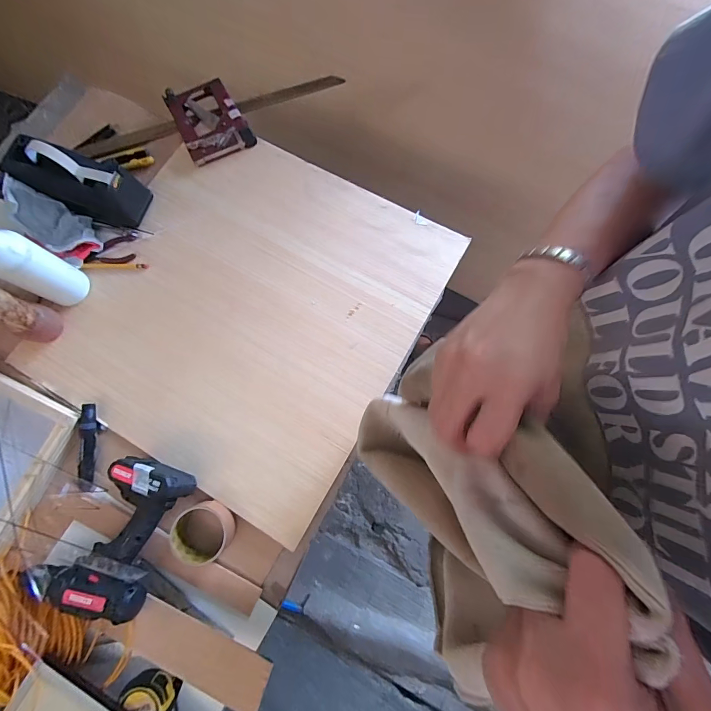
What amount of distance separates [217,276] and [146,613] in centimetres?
53.0

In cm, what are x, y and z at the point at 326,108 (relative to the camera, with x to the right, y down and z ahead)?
(-9.7, -83.0, 120.9)

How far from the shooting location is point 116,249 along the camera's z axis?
0.66m

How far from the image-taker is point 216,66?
1.33 m

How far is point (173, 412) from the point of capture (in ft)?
1.97

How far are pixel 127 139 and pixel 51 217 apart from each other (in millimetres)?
215

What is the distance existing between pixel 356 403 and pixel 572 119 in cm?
108.8

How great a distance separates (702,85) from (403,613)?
4.724 ft

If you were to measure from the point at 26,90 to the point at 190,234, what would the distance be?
5.533ft

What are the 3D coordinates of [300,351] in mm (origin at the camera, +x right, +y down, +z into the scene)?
(-93, -7, 612)

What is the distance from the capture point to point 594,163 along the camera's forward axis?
3.676 ft

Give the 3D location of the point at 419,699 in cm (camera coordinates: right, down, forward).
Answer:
(21.1, 113.1, 118.3)

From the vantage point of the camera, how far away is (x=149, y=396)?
610 millimetres

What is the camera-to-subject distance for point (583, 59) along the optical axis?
924 mm

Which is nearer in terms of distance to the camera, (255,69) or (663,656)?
(663,656)

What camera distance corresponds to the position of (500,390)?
224mm

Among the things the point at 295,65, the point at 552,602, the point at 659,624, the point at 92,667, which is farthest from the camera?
the point at 295,65

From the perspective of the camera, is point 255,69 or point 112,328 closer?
point 112,328

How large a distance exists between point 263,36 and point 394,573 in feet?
5.77

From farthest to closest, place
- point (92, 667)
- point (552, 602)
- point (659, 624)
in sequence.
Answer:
point (92, 667)
point (552, 602)
point (659, 624)

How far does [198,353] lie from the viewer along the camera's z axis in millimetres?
624

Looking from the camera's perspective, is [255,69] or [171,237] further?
[255,69]

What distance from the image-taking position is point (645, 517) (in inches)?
10.61
